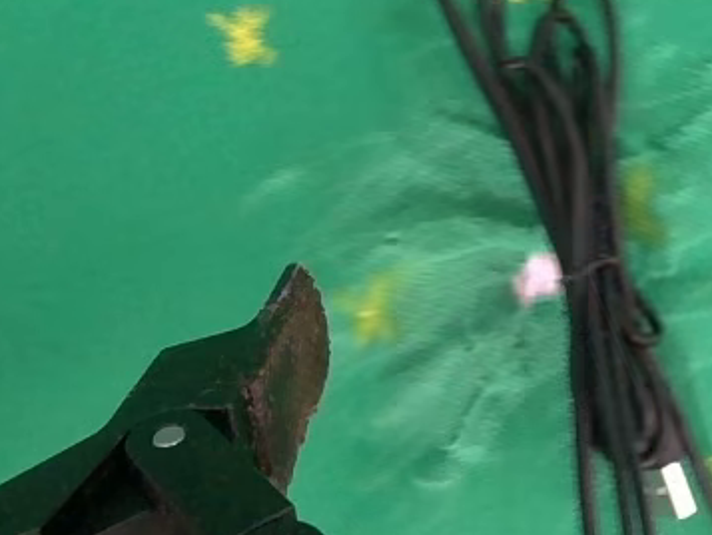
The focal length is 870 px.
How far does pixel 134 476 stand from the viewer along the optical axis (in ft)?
0.348

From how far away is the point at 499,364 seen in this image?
0.227 m

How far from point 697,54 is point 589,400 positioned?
0.094m

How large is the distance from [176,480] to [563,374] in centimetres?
14.6

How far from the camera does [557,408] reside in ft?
0.743

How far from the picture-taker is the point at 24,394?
0.220 m

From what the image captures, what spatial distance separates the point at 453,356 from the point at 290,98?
76mm

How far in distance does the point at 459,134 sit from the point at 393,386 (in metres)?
0.067

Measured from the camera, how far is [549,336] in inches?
8.84

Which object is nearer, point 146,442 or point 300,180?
point 146,442

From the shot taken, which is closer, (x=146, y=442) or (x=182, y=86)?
(x=146, y=442)

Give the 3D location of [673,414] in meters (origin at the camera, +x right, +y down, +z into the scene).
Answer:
(0.084, 0.039, 0.221)

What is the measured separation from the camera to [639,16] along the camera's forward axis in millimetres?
208

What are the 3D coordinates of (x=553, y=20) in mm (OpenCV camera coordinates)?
(49, -62, 210)

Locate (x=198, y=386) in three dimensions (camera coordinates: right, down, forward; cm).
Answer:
(-1.9, 1.5, 11.8)

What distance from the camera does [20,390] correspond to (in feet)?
0.721

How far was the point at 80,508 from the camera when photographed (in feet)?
0.333

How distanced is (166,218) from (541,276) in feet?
0.301

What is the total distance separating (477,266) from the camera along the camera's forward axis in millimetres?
220

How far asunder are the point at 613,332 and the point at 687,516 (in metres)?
0.057

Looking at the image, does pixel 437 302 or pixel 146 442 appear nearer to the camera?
pixel 146 442
